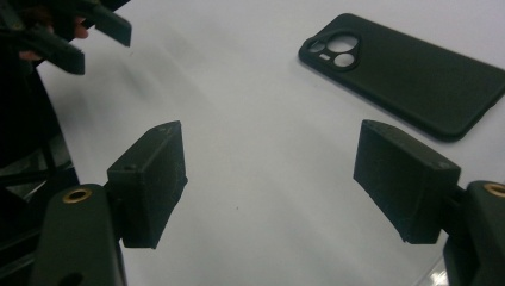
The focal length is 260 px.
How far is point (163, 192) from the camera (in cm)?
8.2
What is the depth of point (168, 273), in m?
0.199
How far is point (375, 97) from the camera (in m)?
0.218
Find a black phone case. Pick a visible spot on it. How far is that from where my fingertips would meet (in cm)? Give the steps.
Where the fingertips would meet: pixel (272, 158), depth ≈ 11.2 cm
Black phone case: pixel (435, 87), depth ≈ 20.4 cm
Ahead = object depth - fingertip depth = 20.4 - 11.2 = 9.2 cm
Right of the fingertips ≈ 13.7 cm
Down from the fingertips ≈ -5.0 cm
Straight-line distance = √(ahead² + right² + down²) = √(9.2² + 13.7² + (-5.0)²) = 17.2 cm
